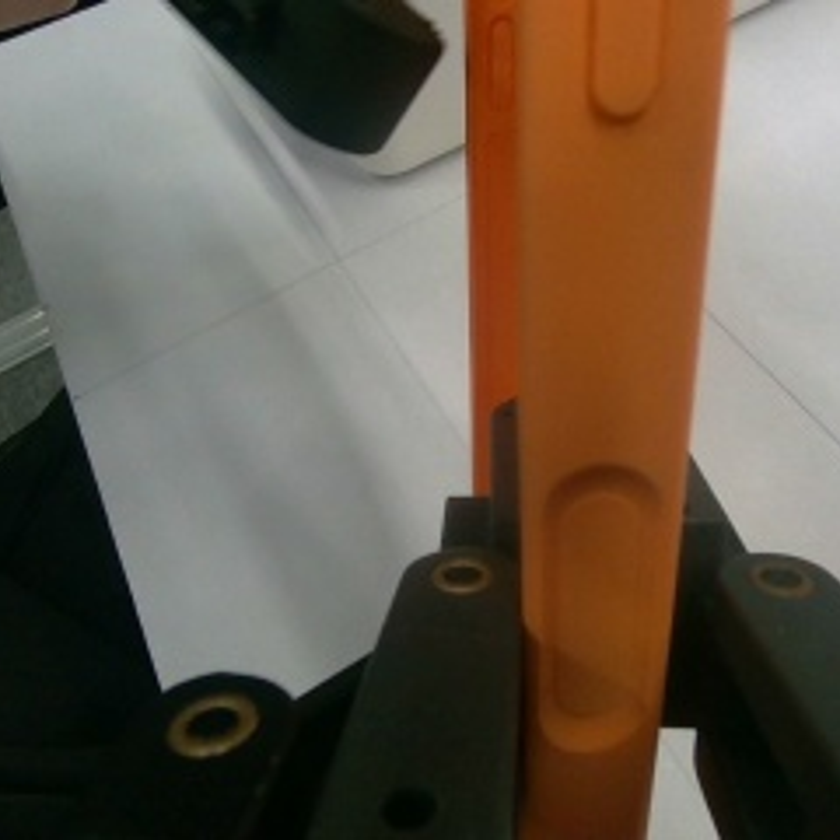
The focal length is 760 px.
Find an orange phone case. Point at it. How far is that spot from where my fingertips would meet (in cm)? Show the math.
Where the fingertips would meet: pixel (562, 463), depth ≈ 11.2 cm
Orange phone case: pixel (621, 61), depth ≈ 5.0 cm
Forward = object depth - fingertip depth = 5.0 - 11.2 = -6.2 cm
Right of the fingertips ≈ -0.1 cm
Down from the fingertips ≈ -3.0 cm
Distance = √(forward² + right² + down²) = √((-6.2)² + (-0.1)² + (-3.0)²) = 6.9 cm
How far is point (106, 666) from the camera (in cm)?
23.9
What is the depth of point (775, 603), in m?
0.070
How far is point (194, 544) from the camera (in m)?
0.234
